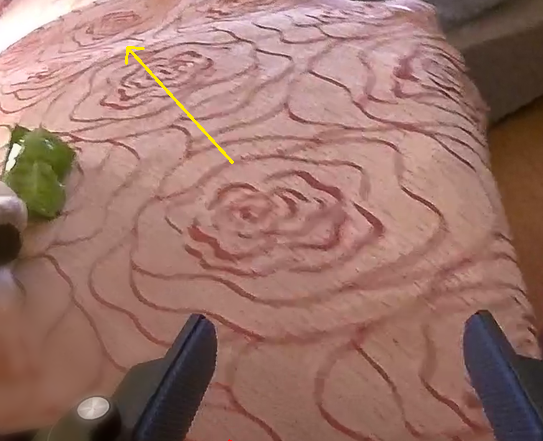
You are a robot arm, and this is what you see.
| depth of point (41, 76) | 34.2 cm. |
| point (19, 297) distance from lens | 20.0 cm. |
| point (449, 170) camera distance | 18.5 cm. |
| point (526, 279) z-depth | 74.8 cm. |
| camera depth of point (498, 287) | 14.9 cm. |
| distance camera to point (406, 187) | 18.6 cm. |
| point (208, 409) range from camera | 15.0 cm. |
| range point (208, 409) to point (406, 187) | 12.3 cm. |
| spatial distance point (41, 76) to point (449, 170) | 34.4 cm. |
